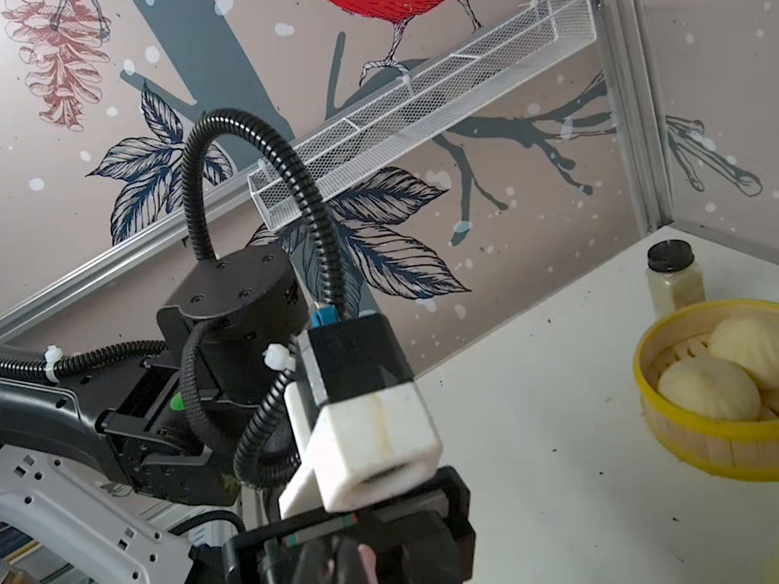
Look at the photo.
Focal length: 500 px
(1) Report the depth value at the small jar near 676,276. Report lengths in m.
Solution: Approximately 0.549 m.
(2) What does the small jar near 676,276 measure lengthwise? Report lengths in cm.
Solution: Roughly 7.2 cm at its longest.
